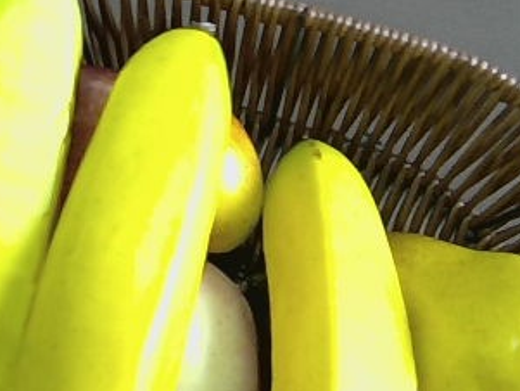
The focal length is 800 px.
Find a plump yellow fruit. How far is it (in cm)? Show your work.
Pixel: (102, 353)
Edge pixels: (35, 297), (187, 330)
Span in pixels = √((187 − 35)² + (330 − 297)²) = 156 px
Physical span ≈ 4.0 cm
Distance = focal length × physical span ÷ span in pixels = 800 × 4.0 ÷ 156 = 20.5 cm
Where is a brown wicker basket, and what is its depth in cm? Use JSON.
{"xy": [470, 161], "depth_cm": 27.9}
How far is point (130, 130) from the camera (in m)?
0.214
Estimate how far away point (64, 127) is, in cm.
22.6
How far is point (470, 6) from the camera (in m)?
0.301
